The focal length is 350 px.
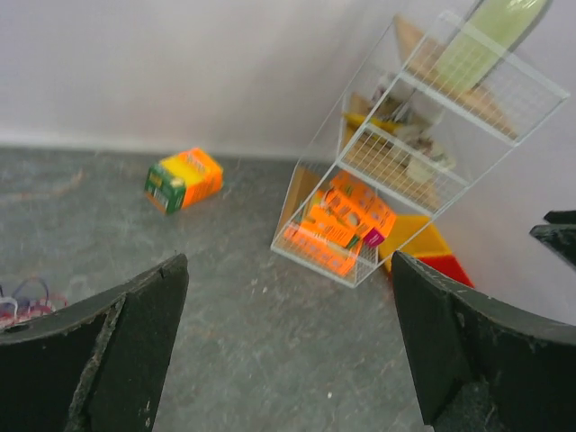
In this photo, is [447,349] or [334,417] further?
[334,417]

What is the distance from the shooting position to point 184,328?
52.5 centimetres

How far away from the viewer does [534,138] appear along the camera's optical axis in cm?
75.9

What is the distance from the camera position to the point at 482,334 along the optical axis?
7.7cm

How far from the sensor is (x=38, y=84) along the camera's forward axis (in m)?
0.565

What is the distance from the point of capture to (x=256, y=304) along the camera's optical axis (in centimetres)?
60.8

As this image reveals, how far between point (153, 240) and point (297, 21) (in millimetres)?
489

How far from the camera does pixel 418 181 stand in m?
0.581

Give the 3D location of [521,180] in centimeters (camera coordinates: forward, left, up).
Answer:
(78.3, -51.1, 8.2)

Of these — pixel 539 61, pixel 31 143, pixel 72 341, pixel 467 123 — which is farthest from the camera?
pixel 467 123

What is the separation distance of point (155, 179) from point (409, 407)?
59.9 centimetres

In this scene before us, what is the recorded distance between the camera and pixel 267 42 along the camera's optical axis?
26.88 inches

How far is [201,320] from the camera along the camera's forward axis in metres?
0.545

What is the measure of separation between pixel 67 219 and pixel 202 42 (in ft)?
1.245

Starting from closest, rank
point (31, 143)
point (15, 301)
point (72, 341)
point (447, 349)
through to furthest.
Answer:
point (72, 341), point (447, 349), point (15, 301), point (31, 143)

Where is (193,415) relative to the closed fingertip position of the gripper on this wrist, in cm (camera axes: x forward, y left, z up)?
(30.9, 12.8, -24.0)

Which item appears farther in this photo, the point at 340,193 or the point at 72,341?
the point at 340,193

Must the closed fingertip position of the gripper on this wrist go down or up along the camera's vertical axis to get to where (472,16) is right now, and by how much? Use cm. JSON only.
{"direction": "up", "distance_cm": 26.8}

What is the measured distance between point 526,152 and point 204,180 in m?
0.694

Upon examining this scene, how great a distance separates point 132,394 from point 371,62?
33.57 inches

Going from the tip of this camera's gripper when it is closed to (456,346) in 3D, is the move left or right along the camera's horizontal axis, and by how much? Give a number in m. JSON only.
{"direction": "right", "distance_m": 0.044}

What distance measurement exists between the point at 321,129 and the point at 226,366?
0.635m

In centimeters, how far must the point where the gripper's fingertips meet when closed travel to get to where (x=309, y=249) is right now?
56.2

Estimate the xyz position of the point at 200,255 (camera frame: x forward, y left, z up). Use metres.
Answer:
(0.620, 0.164, -0.067)

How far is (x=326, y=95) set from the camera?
2.814ft

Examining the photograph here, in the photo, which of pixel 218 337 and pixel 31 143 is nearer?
pixel 218 337

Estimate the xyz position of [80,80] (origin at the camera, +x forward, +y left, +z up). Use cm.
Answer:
(58.7, 35.8, 22.9)
